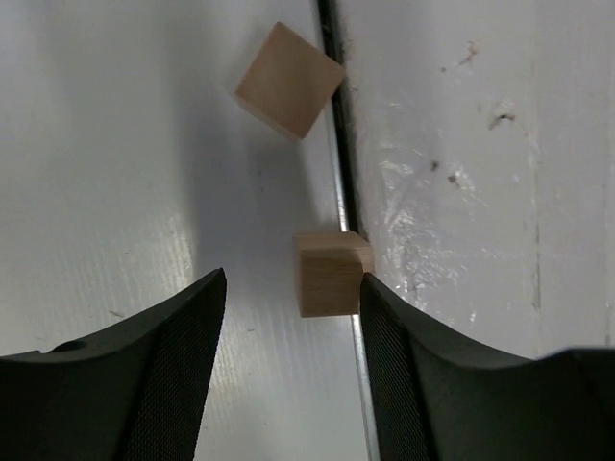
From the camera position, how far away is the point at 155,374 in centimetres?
8.3

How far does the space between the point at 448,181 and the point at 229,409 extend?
0.156 meters

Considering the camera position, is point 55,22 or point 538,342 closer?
point 55,22

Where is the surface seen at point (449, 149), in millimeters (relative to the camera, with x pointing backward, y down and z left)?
(-174, -39, -66)

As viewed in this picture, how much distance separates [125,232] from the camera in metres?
0.166

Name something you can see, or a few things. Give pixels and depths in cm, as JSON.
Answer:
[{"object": "loose cube", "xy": [330, 275], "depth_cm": 15.1}]

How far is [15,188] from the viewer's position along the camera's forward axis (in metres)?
0.157

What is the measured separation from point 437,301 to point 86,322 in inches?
6.60

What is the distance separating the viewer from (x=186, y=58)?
6.14 inches

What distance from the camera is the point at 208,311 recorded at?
4.88 inches

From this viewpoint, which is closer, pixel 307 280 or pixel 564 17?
pixel 307 280

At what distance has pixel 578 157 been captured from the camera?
18.9cm

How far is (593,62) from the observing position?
0.594ft

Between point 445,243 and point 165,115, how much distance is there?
0.462ft

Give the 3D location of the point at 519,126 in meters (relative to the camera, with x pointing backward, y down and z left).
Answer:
(-0.177, -0.051, -0.101)

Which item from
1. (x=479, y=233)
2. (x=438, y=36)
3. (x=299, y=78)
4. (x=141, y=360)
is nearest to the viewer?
(x=141, y=360)

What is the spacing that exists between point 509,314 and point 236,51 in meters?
0.185

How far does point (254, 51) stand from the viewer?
159 millimetres
